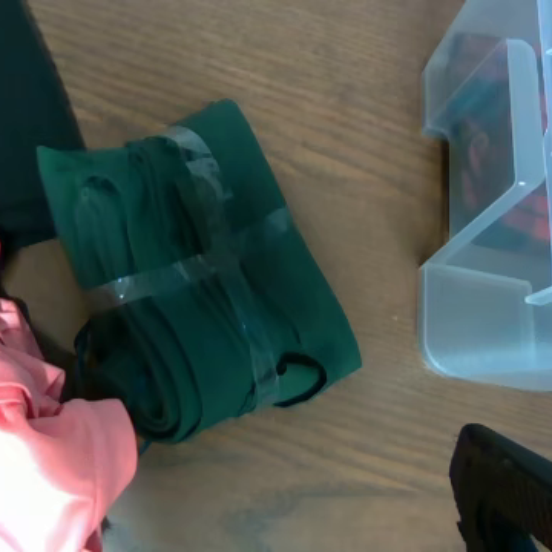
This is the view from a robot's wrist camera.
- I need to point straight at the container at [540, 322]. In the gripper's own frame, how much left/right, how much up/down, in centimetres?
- 13.5 centimetres to the right, then 3.1 centimetres down
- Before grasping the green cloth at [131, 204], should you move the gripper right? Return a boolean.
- False
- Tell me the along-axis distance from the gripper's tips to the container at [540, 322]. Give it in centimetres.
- Roughly 9.8 centimetres
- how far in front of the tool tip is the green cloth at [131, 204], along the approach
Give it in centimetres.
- Roughly 16.4 centimetres
